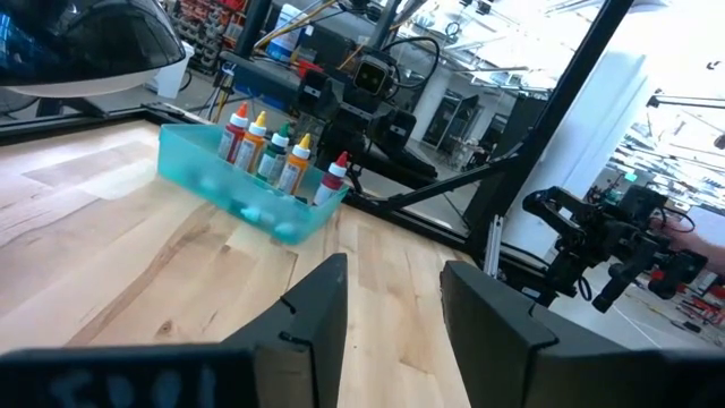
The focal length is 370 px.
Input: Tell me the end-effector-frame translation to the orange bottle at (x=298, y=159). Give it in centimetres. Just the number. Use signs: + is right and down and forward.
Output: -10.0, 4.9, 38.0
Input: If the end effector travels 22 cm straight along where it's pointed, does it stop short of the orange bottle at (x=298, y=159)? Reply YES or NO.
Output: YES.
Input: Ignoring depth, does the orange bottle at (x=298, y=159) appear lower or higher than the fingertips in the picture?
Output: Higher.
